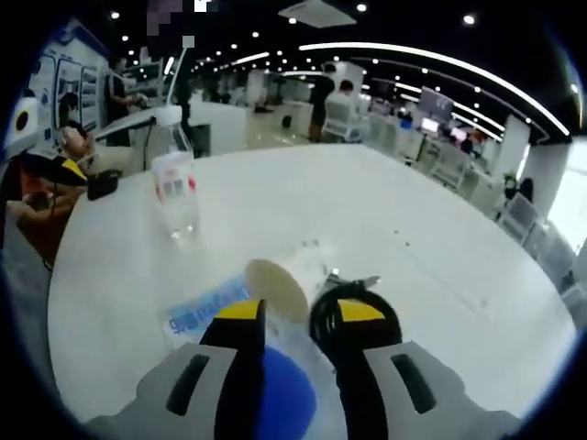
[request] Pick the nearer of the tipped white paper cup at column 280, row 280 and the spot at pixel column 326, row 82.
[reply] the tipped white paper cup at column 280, row 280
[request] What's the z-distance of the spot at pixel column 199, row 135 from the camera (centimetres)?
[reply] 159.4 centimetres
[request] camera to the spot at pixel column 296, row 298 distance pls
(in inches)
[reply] 5.9 inches
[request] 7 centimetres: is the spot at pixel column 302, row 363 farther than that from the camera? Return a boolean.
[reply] true
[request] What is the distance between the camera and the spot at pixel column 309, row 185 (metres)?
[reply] 0.435 metres
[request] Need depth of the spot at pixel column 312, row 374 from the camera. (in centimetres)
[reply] 12.3 centimetres
